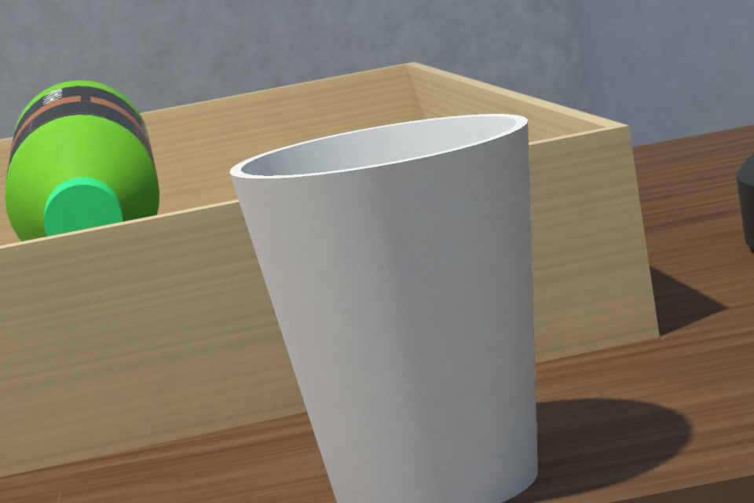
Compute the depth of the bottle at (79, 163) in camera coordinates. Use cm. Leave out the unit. 68.6
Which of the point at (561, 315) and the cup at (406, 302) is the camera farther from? point at (561, 315)
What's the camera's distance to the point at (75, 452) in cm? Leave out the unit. 57.7
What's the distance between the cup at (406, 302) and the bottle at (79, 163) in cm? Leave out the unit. 27.8
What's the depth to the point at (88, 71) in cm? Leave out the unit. 395.5
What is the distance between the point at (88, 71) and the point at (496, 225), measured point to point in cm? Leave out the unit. 359.7
